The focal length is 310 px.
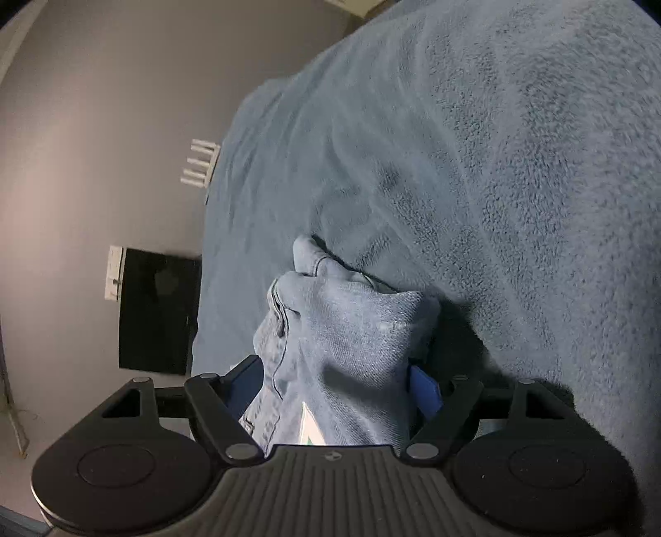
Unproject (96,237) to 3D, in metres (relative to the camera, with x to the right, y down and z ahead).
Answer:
(-1.605, -0.353, 1.628)

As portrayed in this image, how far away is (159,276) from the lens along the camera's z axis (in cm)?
174.6

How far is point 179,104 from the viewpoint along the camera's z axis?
1.602 m

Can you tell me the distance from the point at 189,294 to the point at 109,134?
1.271 metres

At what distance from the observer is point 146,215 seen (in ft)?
5.684

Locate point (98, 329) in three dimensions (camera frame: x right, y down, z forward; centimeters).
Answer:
(-171.6, 29.6, 177.5)

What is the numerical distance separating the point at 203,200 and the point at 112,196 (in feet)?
2.175

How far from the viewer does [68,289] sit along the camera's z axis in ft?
5.274

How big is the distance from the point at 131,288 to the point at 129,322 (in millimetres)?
235

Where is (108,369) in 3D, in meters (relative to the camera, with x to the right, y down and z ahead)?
(-1.728, 0.617, 1.864)

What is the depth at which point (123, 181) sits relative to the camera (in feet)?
5.280

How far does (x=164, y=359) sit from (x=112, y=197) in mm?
1167

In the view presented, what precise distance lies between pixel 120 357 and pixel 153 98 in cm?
177.2

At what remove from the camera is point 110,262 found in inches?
68.14

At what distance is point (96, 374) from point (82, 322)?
0.435 meters

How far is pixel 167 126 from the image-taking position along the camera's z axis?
5.304 ft

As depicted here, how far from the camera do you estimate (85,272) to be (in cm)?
164.9

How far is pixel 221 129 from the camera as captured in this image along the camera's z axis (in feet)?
5.746
